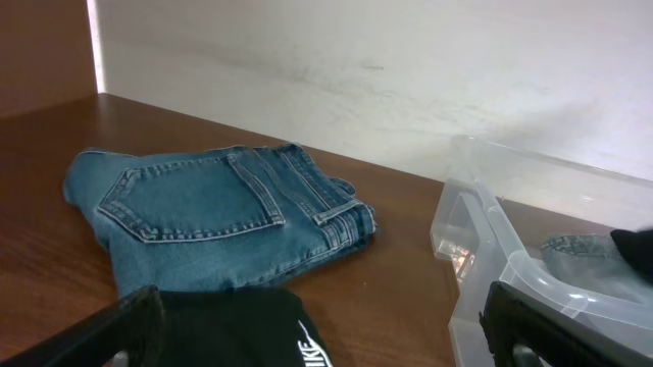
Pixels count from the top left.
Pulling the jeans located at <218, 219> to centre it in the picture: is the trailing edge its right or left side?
left
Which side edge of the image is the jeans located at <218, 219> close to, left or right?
left
